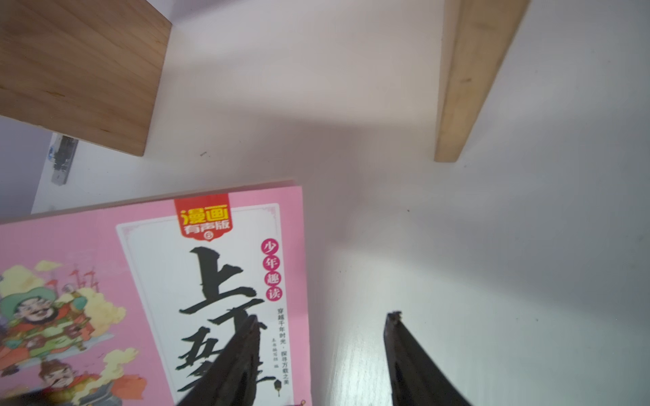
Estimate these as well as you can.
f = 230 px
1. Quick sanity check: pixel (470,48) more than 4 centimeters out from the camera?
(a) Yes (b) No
(a)
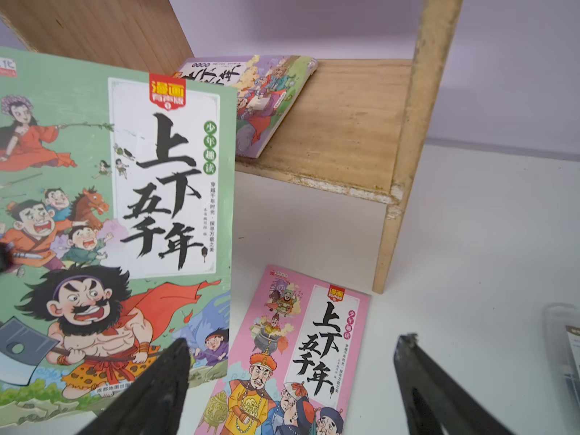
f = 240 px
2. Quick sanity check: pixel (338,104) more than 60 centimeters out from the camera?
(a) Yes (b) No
(b)
